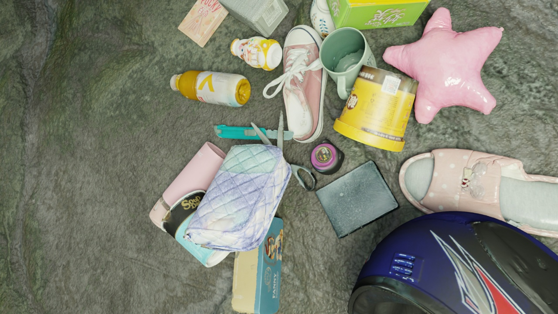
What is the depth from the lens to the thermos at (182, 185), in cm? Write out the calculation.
Edges: (220, 148), (156, 225)
Actual span across the line of sight ~ 20.9 cm
Apparent span = sqrt((220 - 156)**2 + (225 - 148)**2) = 100 px
Focal length ~ 400 px
Distance from the camera = focal length * actual span / apparent span = 400 * 20.9 / 100 = 83.6 cm
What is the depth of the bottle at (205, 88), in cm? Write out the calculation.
Edges: (169, 81), (251, 92)
Actual span across the line of sight ~ 17.6 cm
Apparent span = sqrt((251 - 169)**2 + (92 - 81)**2) = 83 px
Distance from the camera = focal length * actual span / apparent span = 400 * 17.6 / 83 = 84.8 cm
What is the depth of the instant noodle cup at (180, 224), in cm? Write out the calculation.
Edges: (182, 196), (210, 267)
Actual span across the line of sight ~ 14.6 cm
Apparent span = sqrt((210 - 182)**2 + (267 - 196)**2) = 76 px
Distance from the camera = focal length * actual span / apparent span = 400 * 14.6 / 76 = 76.8 cm
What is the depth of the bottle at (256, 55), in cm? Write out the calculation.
Edges: (230, 46), (281, 57)
Actual span across the line of sight ~ 11.0 cm
Apparent span = sqrt((281 - 230)**2 + (57 - 46)**2) = 52 px
Distance from the camera = focal length * actual span / apparent span = 400 * 11.0 / 52 = 84.6 cm
